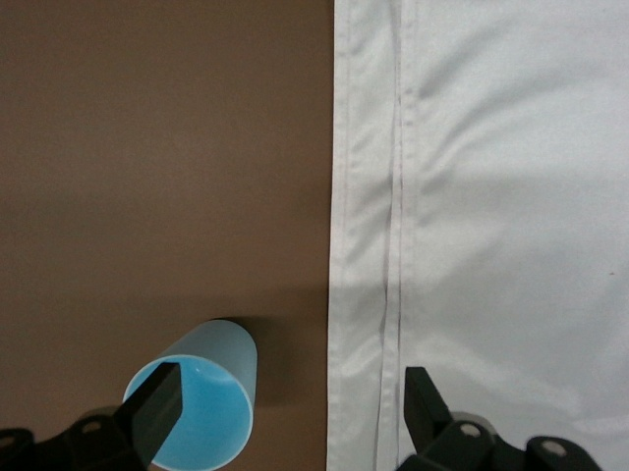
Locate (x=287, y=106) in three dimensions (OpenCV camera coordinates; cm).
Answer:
(-2.1, -9.5, 27.0)

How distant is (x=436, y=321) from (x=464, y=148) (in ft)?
0.430

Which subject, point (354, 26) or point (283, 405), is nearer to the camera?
point (354, 26)

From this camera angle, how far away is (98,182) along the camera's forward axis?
0.278 m

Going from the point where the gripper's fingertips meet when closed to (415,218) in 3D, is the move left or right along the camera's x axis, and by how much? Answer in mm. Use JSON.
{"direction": "right", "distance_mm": 82}

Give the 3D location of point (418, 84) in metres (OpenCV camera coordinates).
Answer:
(0.070, -0.108, 0.265)

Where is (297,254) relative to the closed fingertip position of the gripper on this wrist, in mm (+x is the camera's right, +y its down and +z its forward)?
(-5, -51, 123)

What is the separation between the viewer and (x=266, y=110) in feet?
0.887

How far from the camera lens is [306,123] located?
0.272 meters

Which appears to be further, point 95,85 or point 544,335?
point 544,335

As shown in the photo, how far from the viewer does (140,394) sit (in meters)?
0.124

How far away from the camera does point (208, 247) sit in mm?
287

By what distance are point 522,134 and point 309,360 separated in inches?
9.12

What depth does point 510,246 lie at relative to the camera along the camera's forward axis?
0.285m

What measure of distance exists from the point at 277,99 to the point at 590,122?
224 millimetres

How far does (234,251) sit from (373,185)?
0.376 ft

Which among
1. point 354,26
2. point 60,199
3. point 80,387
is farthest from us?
point 80,387

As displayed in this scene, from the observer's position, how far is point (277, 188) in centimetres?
28.0

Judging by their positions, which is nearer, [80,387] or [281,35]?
[281,35]

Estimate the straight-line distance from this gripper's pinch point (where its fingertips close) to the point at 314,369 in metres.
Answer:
0.144

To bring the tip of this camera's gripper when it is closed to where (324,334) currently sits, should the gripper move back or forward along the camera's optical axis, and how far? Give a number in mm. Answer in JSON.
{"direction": "forward", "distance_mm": 133}

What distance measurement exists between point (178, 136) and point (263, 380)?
198mm

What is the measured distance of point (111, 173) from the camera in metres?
0.277

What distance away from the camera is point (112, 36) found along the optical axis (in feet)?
0.857

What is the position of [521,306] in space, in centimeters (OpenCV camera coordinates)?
(15.7, 5.2, 29.2)

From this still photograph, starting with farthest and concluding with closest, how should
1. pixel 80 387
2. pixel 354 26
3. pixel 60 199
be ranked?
pixel 80 387, pixel 60 199, pixel 354 26

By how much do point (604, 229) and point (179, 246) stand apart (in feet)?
1.049
